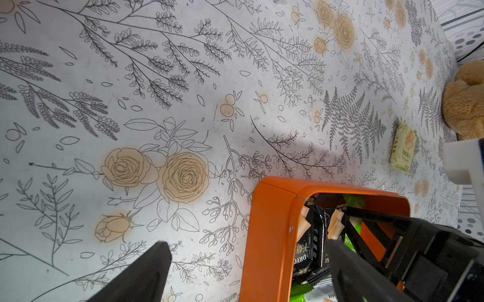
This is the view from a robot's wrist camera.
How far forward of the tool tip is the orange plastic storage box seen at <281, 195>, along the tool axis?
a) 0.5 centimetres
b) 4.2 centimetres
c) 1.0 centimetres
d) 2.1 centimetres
b)
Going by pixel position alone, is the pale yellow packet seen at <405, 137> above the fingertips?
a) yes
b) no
a)
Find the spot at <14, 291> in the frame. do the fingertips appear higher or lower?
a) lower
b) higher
b)
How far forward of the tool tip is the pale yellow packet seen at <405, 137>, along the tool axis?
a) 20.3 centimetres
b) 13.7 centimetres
a)
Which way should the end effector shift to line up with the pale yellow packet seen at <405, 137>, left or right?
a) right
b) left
a)
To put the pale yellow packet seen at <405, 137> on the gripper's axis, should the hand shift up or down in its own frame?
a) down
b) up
a)
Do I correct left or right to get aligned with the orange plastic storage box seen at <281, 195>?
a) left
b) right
b)
